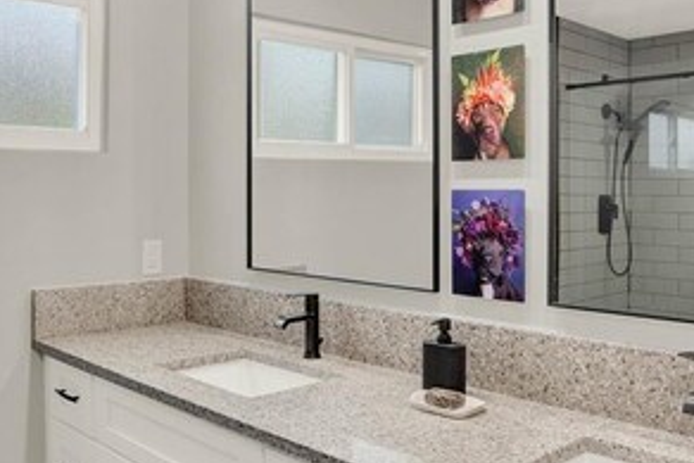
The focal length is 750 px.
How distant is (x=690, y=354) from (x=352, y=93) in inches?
46.7

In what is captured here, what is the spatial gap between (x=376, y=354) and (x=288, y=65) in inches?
38.7

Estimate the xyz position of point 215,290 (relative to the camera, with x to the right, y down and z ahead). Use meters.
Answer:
(-0.48, 0.21, 2.69)

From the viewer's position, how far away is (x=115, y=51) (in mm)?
2607

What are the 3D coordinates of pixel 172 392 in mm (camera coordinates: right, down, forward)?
(-424, 387, 1820)

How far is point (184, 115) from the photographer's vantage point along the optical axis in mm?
2808

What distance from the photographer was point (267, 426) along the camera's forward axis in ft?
5.18

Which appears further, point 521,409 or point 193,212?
point 193,212

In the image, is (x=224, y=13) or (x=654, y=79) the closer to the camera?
(x=654, y=79)

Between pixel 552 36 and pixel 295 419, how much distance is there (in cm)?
105

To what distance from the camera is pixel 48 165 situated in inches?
96.8

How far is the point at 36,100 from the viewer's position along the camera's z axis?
8.24 feet

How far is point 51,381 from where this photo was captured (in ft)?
8.02

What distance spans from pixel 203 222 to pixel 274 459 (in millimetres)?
1367

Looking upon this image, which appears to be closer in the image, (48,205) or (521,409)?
(521,409)

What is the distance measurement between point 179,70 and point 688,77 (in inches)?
72.4

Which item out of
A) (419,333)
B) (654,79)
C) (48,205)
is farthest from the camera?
(48,205)

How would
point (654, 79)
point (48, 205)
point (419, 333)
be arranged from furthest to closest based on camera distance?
point (48, 205)
point (419, 333)
point (654, 79)

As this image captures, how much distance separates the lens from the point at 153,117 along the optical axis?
272cm

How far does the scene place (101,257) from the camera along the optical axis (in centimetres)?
260

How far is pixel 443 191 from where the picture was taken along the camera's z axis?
1982mm

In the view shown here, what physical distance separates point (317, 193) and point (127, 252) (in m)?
0.78

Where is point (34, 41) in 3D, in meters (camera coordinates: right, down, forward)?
(-1.07, -0.65, 2.50)
